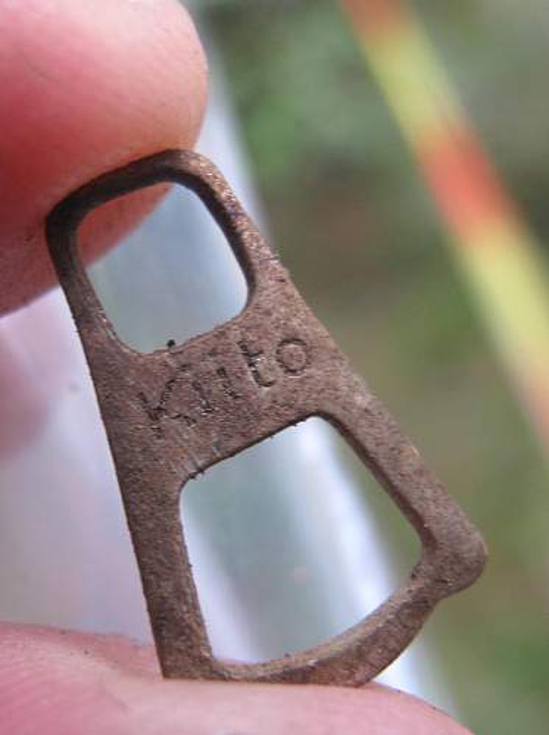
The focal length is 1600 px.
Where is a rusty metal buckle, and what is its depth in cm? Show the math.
Location: (237, 415)
Edge pixels: (100, 177), (379, 671)
Size in the image = √((379 − 100)² + (671 − 177)²) = 567 px
Real size ≈ 2.6 cm
Depth = focal length × real size ÷ size in the image = 1600 × 2.6 ÷ 567 = 7.3 cm
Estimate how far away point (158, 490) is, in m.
0.07
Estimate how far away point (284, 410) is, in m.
0.07
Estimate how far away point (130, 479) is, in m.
0.07
